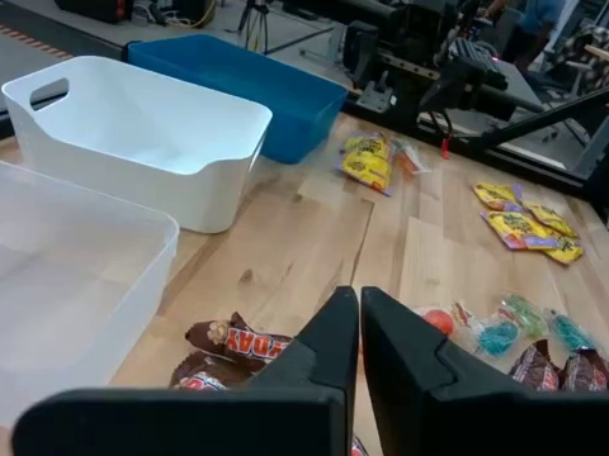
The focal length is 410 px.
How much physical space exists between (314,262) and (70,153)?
0.218 metres

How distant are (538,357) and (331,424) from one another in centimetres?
33.9

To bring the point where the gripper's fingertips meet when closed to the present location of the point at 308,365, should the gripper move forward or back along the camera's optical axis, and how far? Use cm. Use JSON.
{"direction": "back", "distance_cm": 4.4}

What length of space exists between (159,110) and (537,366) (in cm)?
42.5

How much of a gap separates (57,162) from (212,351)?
20.5 centimetres

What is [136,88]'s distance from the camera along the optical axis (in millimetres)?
429

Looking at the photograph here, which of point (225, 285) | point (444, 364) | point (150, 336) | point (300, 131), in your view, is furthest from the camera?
point (300, 131)

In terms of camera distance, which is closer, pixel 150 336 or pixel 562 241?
pixel 150 336

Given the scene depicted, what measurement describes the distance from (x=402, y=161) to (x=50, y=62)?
2935 mm

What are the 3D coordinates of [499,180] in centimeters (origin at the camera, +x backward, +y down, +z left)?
(-66.8, -7.9, -32.4)

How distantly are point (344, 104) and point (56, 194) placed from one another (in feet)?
1.796

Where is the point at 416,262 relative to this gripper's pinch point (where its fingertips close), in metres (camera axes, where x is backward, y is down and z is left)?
(-0.308, 0.016, -0.101)

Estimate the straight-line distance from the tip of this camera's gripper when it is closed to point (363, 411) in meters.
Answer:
0.187

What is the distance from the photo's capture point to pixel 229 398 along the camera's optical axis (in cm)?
3.5

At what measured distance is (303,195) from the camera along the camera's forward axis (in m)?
0.466

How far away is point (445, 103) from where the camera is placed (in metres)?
0.508

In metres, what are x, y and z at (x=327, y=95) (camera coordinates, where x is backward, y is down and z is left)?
(-0.631, -0.203, -0.037)

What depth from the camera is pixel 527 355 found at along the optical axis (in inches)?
12.49

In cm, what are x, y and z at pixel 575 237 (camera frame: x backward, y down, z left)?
(-55.1, 1.3, -37.7)

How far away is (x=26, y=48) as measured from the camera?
9.125 ft

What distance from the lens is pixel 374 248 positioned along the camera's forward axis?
1.368 feet

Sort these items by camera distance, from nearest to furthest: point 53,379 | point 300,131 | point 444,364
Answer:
point 444,364 < point 53,379 < point 300,131

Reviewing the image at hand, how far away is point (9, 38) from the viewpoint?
111.86 inches

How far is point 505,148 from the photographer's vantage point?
73.8 centimetres

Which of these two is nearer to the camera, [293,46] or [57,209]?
[57,209]

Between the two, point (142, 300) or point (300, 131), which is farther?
point (300, 131)

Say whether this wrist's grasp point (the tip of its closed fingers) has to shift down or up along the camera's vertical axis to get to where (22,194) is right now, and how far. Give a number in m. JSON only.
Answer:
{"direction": "up", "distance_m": 0.042}
